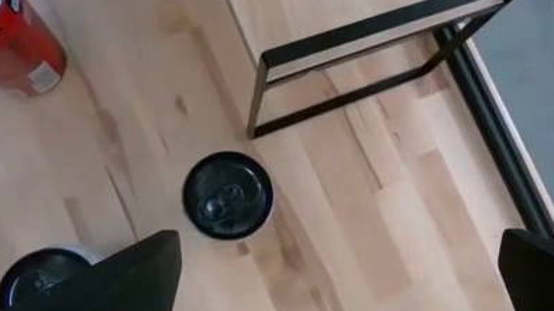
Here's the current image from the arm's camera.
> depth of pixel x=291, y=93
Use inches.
18.0 inches.
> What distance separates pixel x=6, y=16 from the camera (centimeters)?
32.2 centimeters.
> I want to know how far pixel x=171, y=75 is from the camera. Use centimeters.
44.7 centimeters.
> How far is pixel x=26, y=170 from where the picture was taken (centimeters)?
41.4 centimeters.
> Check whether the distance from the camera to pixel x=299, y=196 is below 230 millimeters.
No.
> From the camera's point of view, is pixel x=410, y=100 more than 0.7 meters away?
No.
